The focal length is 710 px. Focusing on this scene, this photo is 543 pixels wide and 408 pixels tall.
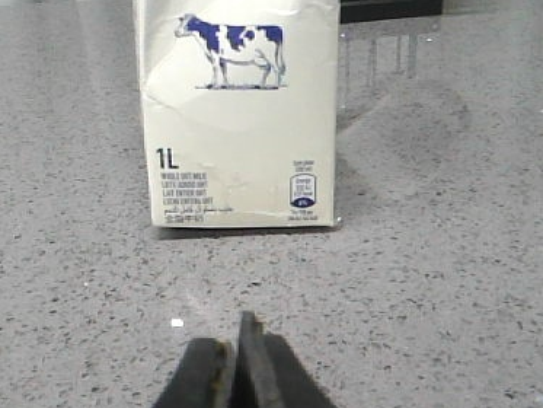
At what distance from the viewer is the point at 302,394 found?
0.10m

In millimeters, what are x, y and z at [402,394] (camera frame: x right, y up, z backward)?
(38, -55, -208)

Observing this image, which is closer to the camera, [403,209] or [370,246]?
[370,246]

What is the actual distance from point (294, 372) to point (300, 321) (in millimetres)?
137

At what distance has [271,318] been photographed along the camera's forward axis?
242 mm

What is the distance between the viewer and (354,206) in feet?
1.02

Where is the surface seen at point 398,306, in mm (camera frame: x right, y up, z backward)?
(43, -35, -245)

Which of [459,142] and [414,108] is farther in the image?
[414,108]

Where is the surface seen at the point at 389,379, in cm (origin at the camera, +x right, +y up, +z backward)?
(3.5, -5.2, -21.3)

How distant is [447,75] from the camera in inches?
18.31

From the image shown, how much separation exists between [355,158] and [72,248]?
0.482 ft

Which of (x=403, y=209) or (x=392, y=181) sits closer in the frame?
(x=403, y=209)

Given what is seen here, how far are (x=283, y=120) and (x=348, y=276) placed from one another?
6.3cm

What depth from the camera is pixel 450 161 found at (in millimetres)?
348

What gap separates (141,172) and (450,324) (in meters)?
0.18

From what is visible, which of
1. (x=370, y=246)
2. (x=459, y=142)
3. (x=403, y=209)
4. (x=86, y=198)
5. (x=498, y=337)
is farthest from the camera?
(x=459, y=142)

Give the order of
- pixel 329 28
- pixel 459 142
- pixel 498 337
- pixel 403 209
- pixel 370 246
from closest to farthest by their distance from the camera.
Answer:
pixel 498 337 < pixel 329 28 < pixel 370 246 < pixel 403 209 < pixel 459 142

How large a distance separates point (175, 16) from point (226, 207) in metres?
0.07

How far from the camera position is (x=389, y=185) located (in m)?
0.33

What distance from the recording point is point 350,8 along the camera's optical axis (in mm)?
592

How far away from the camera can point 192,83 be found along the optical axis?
0.26m

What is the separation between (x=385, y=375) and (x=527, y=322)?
2.12 inches

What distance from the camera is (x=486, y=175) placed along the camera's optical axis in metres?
0.33
